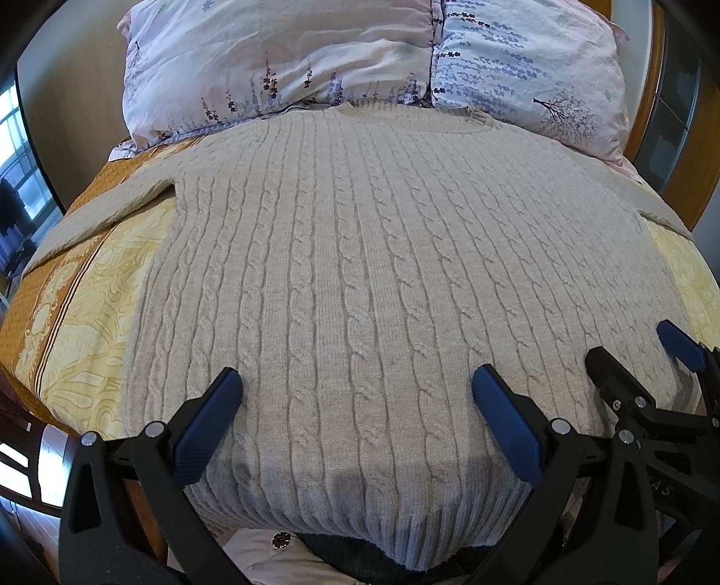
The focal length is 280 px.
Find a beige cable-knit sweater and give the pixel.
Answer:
(360, 270)

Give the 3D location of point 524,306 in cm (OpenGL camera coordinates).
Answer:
(8.9, -0.6, -12.9)

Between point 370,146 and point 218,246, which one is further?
point 370,146

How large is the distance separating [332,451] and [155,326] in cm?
11.3

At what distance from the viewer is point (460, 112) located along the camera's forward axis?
1.030ft

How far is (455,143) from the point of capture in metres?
0.26

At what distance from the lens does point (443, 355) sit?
114 millimetres

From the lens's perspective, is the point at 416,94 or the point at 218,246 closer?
the point at 218,246

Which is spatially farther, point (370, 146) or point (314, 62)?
point (314, 62)

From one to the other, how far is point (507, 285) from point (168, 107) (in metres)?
0.49

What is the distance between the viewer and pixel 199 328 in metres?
0.12

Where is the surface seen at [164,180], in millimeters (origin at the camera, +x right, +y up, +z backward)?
(-179, 105, -192)

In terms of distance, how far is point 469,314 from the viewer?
126mm

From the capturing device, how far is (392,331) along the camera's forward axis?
0.397 ft

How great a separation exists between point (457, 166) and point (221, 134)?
0.29m

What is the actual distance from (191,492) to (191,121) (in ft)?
1.51

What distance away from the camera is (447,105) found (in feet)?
1.03

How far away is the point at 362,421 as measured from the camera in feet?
0.32
